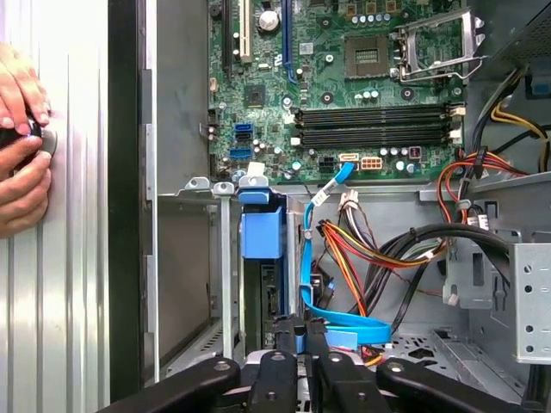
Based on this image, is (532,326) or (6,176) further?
(6,176)

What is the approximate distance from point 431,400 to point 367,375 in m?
0.018

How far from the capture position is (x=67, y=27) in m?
0.392

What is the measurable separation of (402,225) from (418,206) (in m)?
0.024

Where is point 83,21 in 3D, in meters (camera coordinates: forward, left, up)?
(0.390, 0.223, 0.219)

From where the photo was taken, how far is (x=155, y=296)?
0.637 ft

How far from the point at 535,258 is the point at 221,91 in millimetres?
294

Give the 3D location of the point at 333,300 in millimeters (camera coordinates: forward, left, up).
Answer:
(337, -58, -89)

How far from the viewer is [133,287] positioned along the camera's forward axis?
190 mm

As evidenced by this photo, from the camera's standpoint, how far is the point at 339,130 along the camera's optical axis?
0.322 meters

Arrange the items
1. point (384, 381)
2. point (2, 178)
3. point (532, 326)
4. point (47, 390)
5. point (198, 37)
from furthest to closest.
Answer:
1. point (47, 390)
2. point (2, 178)
3. point (198, 37)
4. point (532, 326)
5. point (384, 381)

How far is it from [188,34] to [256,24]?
73mm

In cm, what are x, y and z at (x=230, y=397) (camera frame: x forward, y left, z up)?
(10.3, 1.4, -5.7)

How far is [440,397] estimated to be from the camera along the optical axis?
0.095 meters

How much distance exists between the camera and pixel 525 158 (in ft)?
1.018

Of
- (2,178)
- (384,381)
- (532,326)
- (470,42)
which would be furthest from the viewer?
(2,178)

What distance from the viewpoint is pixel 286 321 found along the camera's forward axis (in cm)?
16.3

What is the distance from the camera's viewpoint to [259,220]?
19.6 cm

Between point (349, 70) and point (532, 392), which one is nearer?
point (532, 392)

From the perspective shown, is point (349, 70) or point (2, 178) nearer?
point (349, 70)

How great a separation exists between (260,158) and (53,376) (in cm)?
34.6

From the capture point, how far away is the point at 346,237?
0.893 feet

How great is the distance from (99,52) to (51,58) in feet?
0.200
